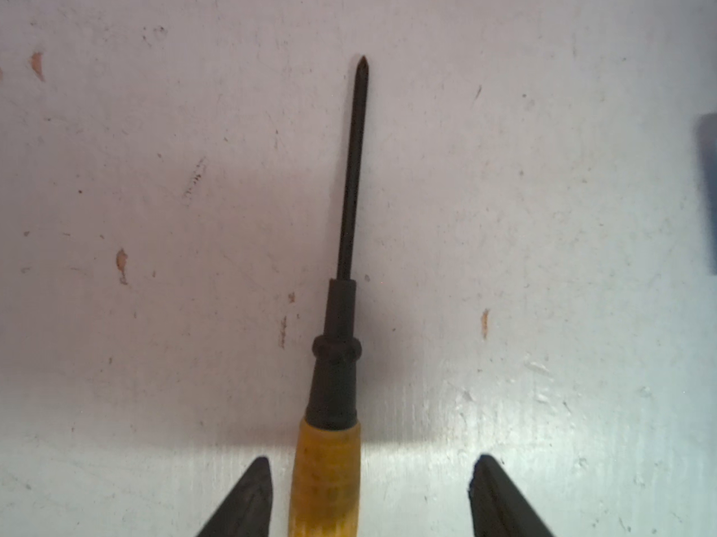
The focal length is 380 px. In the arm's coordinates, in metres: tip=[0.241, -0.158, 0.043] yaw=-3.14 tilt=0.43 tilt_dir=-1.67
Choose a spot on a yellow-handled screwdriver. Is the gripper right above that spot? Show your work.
Yellow-handled screwdriver: pixel (325, 492)
Going straight down, the gripper lands at: (360, 441)
Error right in the picture: about -0.010 m
Error up in the picture: about -0.013 m
Picture right, in the arm's axes = (cos(yaw), sin(yaw)) = (cos(-3.14), sin(-3.14)) = (-1.000, -0.002)
Picture up, in the arm's axes = (-sin(yaw), cos(yaw)) = (0.002, -1.000)
Move = error right * picture right + error up * picture up = -0.010 * (-1.000, -0.002) + (-0.013) * (0.002, -1.000) = (0.010, 0.013) m
Target = tip + move = (0.241, -0.158) + (0.010, 0.013) = (0.251, -0.145) m
Length of the move = sqrt(0.010^2 + 0.013^2) = 0.016 m
Lined up (within 0.02 m)? 0.016 < 0.02, so yes
